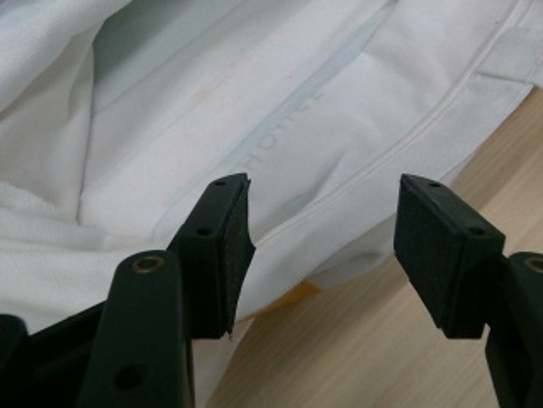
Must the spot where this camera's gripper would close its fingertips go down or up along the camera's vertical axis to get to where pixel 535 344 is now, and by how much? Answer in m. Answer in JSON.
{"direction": "down", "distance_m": 0.021}

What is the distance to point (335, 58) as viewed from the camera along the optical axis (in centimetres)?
18.4

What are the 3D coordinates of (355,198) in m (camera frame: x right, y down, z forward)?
(0.032, -0.002, 0.139)

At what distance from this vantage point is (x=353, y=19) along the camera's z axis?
200mm

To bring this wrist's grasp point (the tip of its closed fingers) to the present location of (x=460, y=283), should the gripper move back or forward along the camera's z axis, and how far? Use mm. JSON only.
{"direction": "back", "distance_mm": 35}

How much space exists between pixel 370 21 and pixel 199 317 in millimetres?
181

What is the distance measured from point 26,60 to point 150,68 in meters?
0.068

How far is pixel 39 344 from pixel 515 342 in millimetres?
88

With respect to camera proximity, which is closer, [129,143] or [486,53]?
[486,53]

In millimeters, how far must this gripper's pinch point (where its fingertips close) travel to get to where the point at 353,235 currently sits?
17

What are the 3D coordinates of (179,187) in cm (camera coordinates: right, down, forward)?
(-4.5, -0.8, 18.4)

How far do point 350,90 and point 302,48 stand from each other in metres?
0.048

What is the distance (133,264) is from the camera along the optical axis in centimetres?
7.6

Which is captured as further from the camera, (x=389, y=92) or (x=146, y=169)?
(x=146, y=169)

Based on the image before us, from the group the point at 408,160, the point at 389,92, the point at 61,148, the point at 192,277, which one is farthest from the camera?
the point at 61,148

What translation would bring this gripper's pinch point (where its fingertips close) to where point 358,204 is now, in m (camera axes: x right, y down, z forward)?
(0.014, -0.002, 0.024)

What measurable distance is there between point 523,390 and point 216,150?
157 millimetres

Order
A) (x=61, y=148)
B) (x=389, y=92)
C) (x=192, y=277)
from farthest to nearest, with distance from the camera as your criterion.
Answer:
(x=61, y=148), (x=389, y=92), (x=192, y=277)

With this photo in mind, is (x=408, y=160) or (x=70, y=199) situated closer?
(x=408, y=160)

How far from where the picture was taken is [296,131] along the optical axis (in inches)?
6.29

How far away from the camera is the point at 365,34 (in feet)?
0.600

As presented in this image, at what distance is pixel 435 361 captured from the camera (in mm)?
146

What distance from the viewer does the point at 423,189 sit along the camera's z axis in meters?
0.094

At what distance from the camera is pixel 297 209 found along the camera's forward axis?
0.485ft

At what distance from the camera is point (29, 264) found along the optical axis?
0.460 feet

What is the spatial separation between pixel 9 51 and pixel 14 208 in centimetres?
6.2

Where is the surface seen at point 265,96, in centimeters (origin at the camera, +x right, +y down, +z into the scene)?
(-0.3, -5.7, 19.4)
